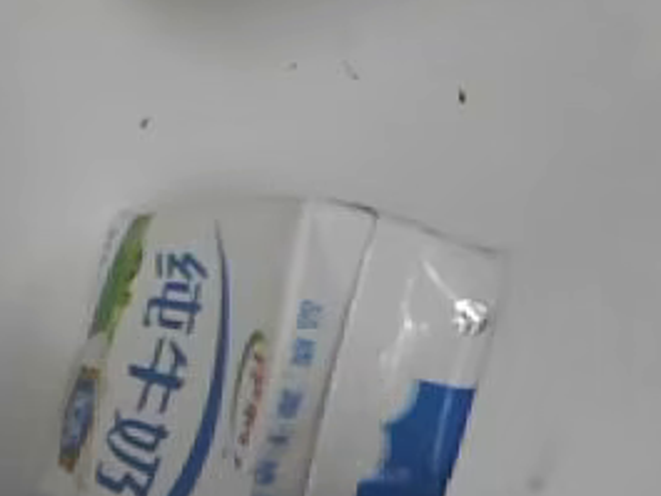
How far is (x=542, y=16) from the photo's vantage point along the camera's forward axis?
12.71 inches

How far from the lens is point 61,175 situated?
0.881 feet

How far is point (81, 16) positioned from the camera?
272mm

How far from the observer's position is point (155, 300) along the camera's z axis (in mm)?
219

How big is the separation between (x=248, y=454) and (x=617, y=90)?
0.631ft

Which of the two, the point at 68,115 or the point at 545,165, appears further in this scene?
the point at 545,165

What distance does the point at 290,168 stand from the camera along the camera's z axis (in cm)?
29.1

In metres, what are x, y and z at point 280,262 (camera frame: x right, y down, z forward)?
(-0.007, 0.002, 0.179)

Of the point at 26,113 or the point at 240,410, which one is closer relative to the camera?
the point at 240,410

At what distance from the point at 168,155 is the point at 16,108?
0.117 ft

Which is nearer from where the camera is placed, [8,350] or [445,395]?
[445,395]

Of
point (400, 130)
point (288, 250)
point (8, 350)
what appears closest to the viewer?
point (288, 250)

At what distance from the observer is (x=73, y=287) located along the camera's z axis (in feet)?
0.881

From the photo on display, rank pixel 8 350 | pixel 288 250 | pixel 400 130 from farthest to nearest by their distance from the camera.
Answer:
1. pixel 400 130
2. pixel 8 350
3. pixel 288 250

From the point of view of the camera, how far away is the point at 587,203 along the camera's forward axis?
0.327 meters

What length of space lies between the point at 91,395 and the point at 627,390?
0.505ft

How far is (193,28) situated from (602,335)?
0.135 meters

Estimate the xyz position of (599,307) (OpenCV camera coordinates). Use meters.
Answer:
(0.071, 0.016, 0.328)

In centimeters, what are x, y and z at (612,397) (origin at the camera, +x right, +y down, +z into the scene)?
(7.5, 4.0, 33.0)

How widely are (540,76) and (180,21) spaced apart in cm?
9.7

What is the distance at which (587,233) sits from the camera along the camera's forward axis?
32.7 cm

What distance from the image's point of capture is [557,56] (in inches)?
12.77
